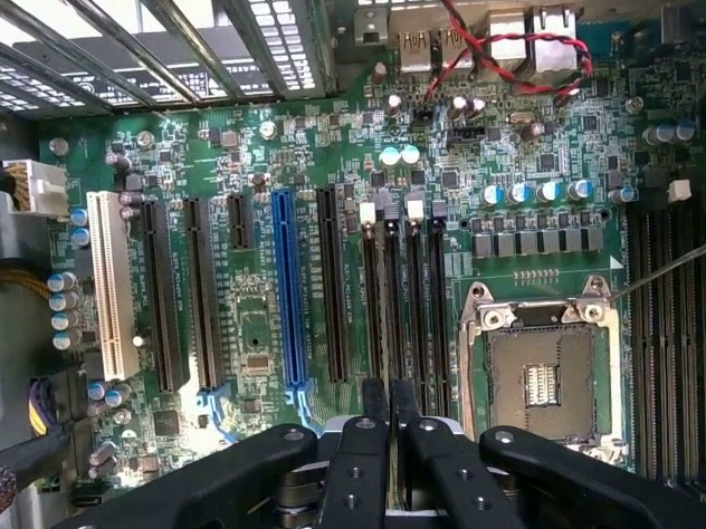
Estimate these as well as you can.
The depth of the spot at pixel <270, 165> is 208 mm.
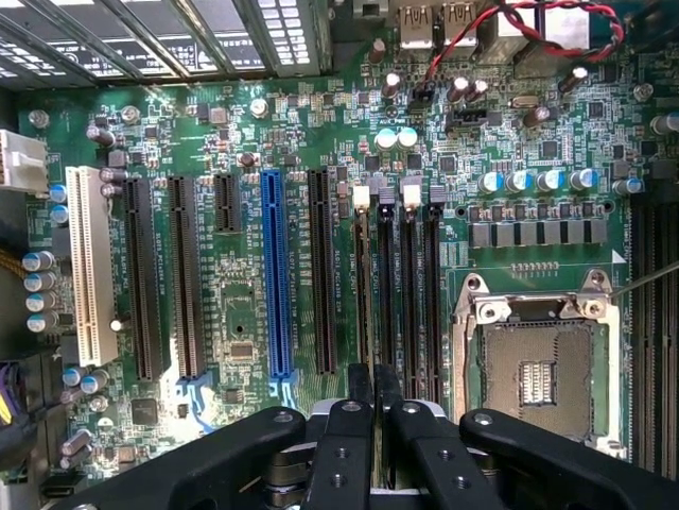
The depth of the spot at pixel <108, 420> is 196 mm.
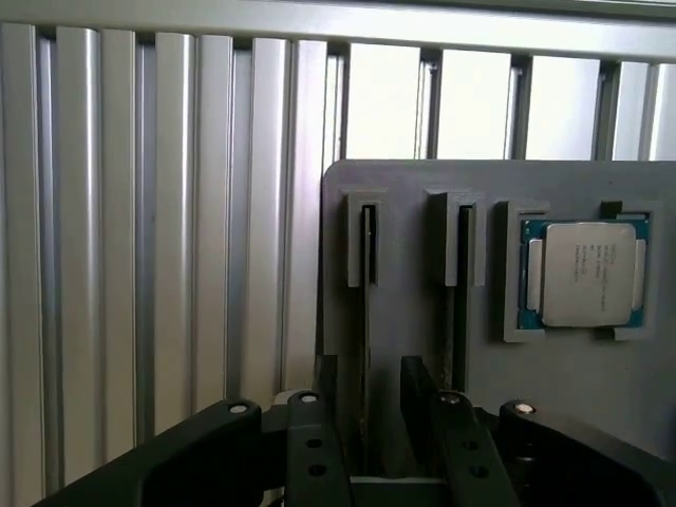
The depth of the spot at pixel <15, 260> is 178 mm.
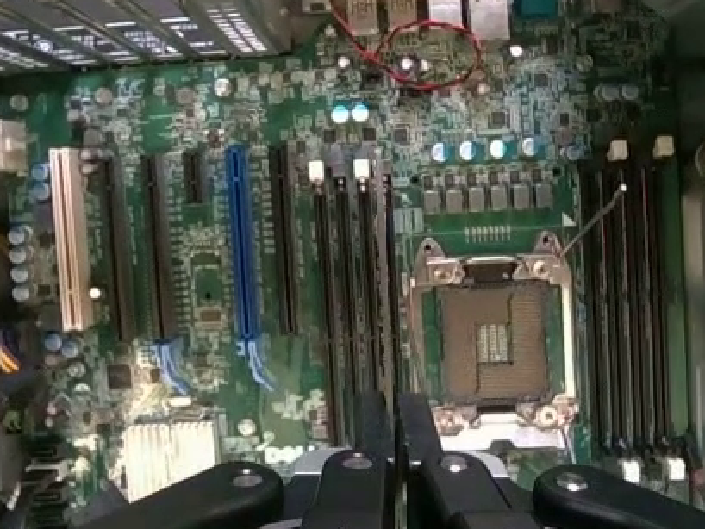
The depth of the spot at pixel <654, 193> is 318 mm.
